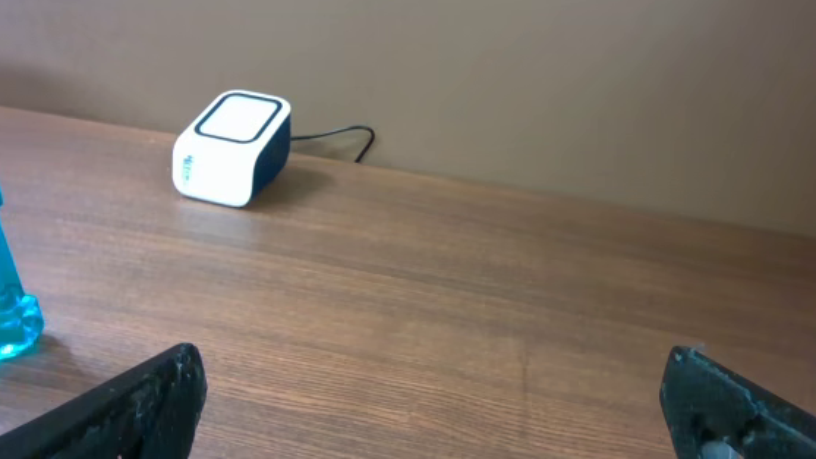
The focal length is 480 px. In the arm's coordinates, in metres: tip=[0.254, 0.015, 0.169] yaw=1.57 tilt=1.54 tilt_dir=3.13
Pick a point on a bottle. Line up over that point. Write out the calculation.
Bottle: pixel (6, 320)
Where the gripper would land: below the image
Gap right in the image ≈ -0.239 m
Gap up in the image ≈ 0.151 m
Image right, in the arm's axes = (cos(yaw), sin(yaw)) = (cos(1.57), sin(1.57)) = (0.001, 1.000)
Image up, in the arm's axes = (-sin(yaw), cos(yaw)) = (-1.000, 0.001)
Move = gap right × image right + gap up × image up = -0.239 × (0.001, 1.000) + 0.151 × (-1.000, 0.001) = (-0.151, -0.239) m
New position = tip + move = (0.254, 0.015) + (-0.151, -0.239) = (0.103, -0.224) m
Length of the move = √((-0.151)² + (-0.239)²) = 0.283 m
Lined up to begin with (within 0.02 m)? 0.283 ≥ 0.02, so no
